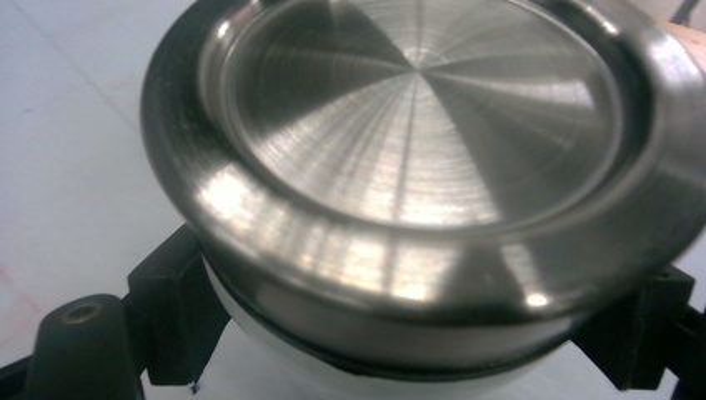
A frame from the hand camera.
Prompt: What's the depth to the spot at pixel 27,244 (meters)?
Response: It's 0.183 meters away.

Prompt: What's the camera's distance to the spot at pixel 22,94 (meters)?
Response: 0.252 meters.

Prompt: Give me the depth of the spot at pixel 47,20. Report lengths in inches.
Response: That's 12.1 inches.

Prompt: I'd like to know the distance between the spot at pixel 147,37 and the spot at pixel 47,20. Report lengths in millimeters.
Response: It's about 97 millimeters.

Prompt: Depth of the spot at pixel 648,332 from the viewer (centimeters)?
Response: Its depth is about 6.8 centimeters.

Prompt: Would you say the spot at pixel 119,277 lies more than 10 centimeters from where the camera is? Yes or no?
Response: yes

